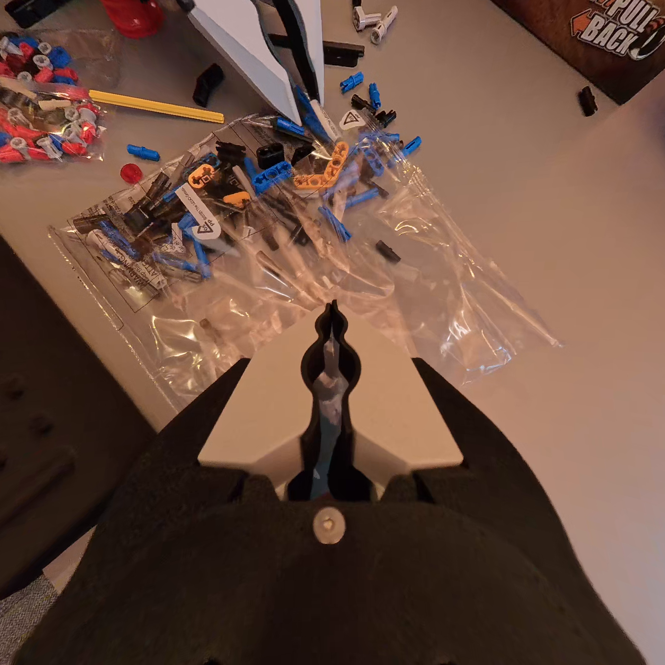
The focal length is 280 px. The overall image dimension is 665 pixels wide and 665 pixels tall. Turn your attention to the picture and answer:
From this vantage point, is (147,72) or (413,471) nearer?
(413,471)

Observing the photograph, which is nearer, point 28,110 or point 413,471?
point 413,471

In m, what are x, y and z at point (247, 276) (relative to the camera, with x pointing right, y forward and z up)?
(-0.047, 0.155, 0.031)

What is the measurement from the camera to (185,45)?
0.17 metres

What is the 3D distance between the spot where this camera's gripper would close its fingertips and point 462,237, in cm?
8.6

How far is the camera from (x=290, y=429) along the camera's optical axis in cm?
7.0

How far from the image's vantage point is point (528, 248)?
0.531 feet

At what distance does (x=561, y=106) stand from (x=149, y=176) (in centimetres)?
25.3

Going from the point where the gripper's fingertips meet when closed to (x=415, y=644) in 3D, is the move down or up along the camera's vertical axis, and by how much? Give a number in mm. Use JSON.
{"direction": "down", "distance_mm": 57}

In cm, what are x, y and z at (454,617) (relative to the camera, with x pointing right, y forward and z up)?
(1.7, 4.0, -4.1)

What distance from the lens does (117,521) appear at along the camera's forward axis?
5.3 cm

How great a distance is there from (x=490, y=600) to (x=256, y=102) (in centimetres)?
23.0

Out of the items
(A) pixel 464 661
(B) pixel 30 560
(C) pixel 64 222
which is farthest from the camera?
(C) pixel 64 222

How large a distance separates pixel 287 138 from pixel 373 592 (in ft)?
0.66

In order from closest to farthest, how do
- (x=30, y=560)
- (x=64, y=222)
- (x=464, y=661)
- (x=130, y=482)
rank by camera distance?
(x=464, y=661)
(x=130, y=482)
(x=30, y=560)
(x=64, y=222)

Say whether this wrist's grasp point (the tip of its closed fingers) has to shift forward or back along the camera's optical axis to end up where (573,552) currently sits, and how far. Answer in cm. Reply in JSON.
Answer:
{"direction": "back", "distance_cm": 10.2}

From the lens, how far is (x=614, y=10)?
147 mm

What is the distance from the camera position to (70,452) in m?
0.13

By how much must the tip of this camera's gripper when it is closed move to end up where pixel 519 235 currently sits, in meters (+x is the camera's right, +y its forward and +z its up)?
(0.109, 0.010, 0.042)

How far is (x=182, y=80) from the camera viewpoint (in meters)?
0.17

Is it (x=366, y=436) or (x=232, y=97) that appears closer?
(x=366, y=436)

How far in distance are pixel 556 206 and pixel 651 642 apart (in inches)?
9.14

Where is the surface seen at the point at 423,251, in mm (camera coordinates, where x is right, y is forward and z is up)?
(52, 160, 46)

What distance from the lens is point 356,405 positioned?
0.254 feet

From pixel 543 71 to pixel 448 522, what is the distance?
259mm

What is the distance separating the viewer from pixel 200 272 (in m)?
0.15

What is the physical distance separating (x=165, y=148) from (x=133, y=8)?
7.9cm
